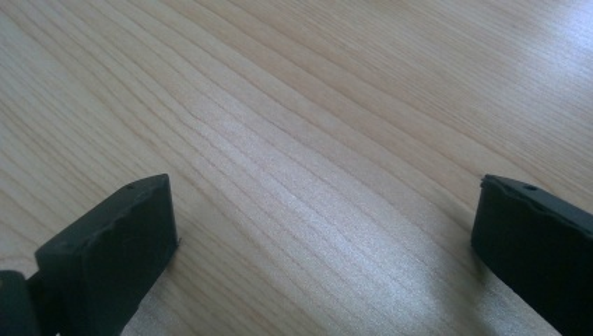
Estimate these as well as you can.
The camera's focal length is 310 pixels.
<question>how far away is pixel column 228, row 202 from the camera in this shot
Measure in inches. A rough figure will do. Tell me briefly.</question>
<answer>4 inches.</answer>
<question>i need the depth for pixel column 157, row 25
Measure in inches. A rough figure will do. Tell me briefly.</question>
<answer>Close to 6 inches.</answer>
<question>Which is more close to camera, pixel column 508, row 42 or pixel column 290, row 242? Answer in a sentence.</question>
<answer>Pretty sure it's pixel column 290, row 242.</answer>
